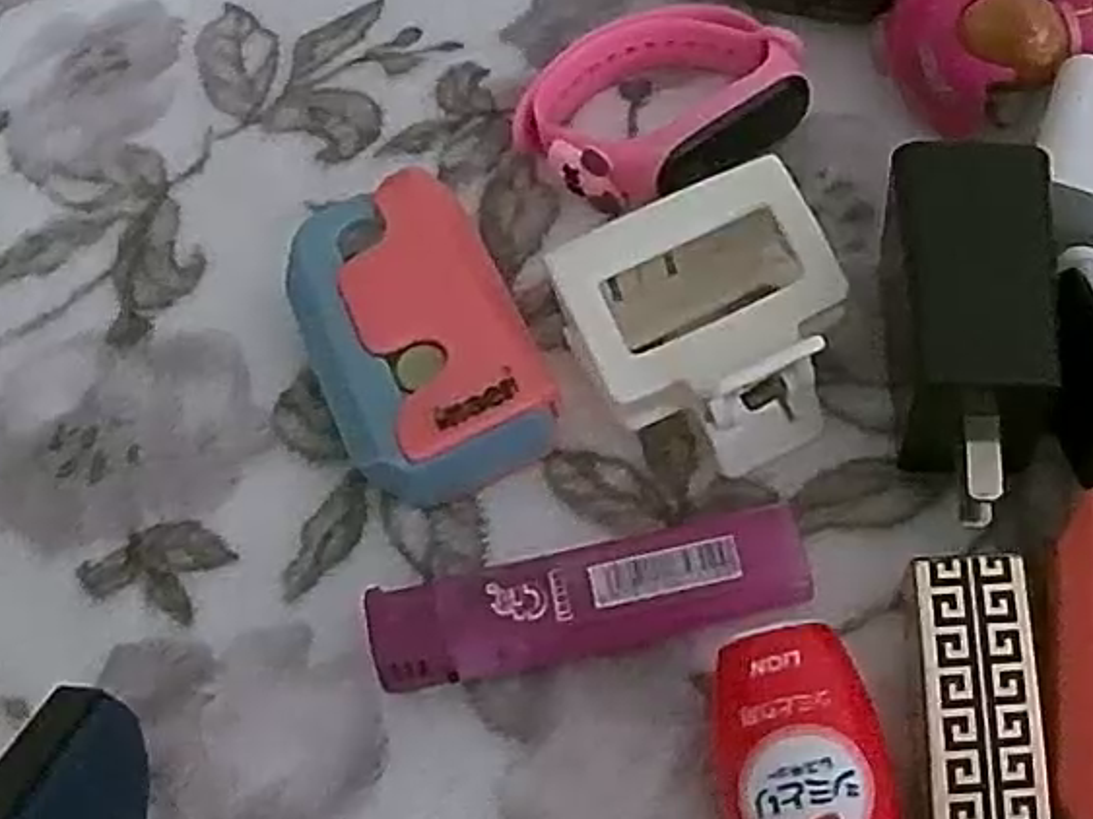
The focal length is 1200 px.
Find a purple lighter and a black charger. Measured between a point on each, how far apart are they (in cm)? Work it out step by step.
Purple lighter: pixel (598, 598), depth ≈ 21.1 cm
Black charger: pixel (963, 264), depth ≈ 20.9 cm
Difference across the image ≈ 8.9 cm
Depth difference = 21.1 - 20.9 = 0.2 cm
Straight-line distance = √(difference across the image² + depth difference²) = √(8.9² + 0.2²) = 8.9 cm
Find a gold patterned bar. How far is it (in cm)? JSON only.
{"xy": [975, 606], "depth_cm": 19.9}
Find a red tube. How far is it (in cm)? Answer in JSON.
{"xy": [814, 808], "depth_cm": 17.9}
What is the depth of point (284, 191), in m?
0.29
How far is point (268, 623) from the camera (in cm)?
22.5
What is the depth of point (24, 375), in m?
0.26
